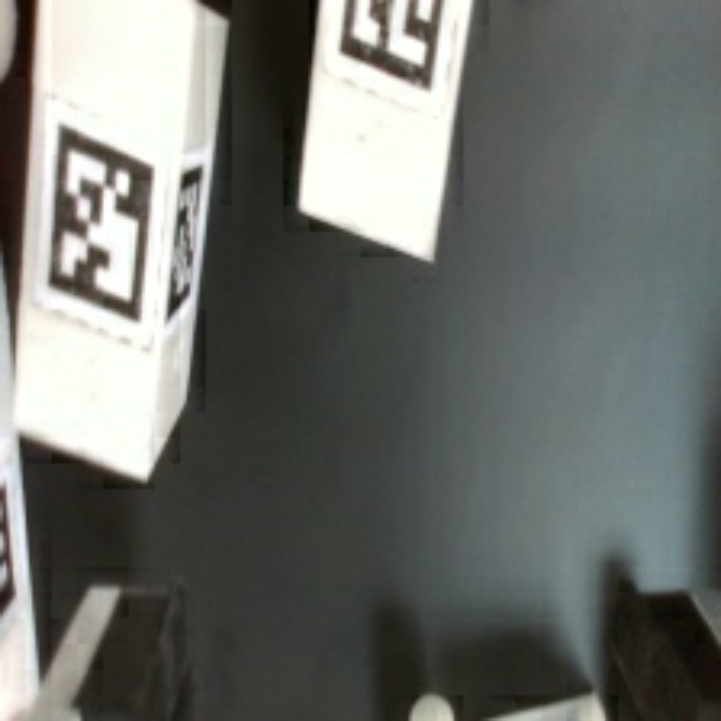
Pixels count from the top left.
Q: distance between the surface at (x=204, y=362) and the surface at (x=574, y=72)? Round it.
Roughly 11 cm.
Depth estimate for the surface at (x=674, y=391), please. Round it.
15 cm from the camera.
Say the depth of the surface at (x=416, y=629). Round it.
Roughly 16 cm.
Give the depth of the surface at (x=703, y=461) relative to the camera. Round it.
That's 16 cm.
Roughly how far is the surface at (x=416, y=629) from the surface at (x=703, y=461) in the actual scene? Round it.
Around 9 cm, point to point.
